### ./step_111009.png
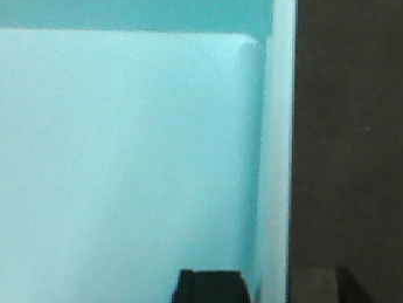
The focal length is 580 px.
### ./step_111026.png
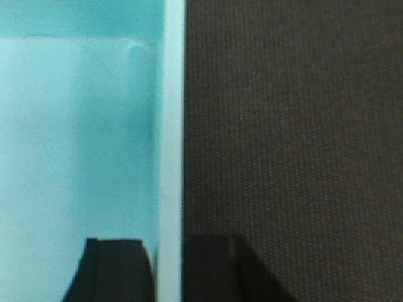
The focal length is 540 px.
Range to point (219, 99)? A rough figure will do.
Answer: 259 millimeters
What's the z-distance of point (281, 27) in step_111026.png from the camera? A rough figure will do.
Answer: 270 millimeters
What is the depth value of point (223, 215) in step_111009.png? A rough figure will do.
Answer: 217 millimeters
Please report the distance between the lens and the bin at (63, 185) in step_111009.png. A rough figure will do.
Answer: 220 millimeters
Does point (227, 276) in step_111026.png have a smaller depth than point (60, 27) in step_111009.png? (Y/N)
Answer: Y
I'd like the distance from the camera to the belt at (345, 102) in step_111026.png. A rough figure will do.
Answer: 259 millimeters
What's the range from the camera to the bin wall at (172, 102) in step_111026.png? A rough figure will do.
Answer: 108 millimeters
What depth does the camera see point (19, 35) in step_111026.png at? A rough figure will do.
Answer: 219 millimeters
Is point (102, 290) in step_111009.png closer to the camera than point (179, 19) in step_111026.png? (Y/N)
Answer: N
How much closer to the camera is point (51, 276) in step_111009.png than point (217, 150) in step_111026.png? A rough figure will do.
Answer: 37 millimeters
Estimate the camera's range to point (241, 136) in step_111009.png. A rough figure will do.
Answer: 226 millimeters
